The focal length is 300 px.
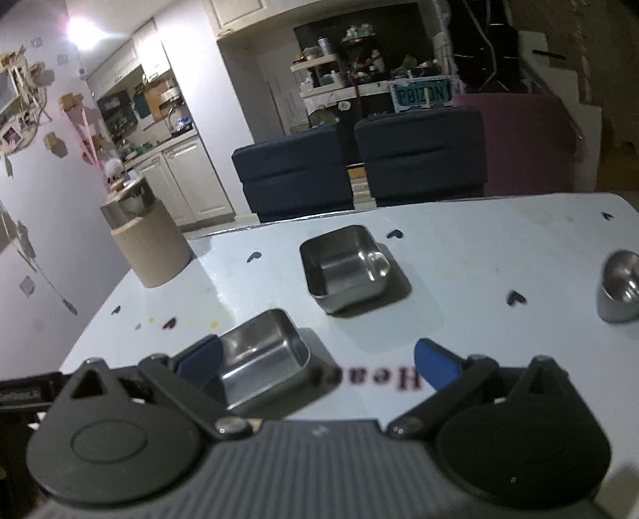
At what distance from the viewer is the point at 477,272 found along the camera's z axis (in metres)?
0.352

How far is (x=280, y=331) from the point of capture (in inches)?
13.99

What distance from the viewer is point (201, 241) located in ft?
2.195

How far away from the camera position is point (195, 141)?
6.807 ft

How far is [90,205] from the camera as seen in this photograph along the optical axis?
870 mm

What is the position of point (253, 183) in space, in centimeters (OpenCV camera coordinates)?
(-23.5, -30.3, 95.7)

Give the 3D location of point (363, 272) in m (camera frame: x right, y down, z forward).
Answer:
(0.057, -0.001, 0.417)

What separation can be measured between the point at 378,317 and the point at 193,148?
7.667ft

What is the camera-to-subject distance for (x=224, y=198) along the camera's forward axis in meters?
2.385

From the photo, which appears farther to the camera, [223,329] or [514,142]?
[514,142]

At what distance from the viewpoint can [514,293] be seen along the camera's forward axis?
309 millimetres

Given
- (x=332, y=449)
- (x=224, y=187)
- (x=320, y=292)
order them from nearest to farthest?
(x=332, y=449) → (x=320, y=292) → (x=224, y=187)

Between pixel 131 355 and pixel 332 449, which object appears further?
pixel 131 355

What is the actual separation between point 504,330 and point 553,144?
1.712 metres

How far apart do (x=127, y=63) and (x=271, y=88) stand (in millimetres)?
1357

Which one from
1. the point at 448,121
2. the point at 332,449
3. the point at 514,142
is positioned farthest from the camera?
the point at 514,142

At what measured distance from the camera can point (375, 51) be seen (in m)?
1.513

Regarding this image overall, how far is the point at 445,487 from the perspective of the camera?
39 mm

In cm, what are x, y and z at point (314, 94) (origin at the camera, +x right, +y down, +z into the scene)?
(-5.2, -118.8, 172.7)

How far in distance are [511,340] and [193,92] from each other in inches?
92.29

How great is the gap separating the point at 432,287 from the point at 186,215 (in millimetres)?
2728

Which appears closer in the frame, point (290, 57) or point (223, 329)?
point (223, 329)

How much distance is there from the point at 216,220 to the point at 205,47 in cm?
151.4
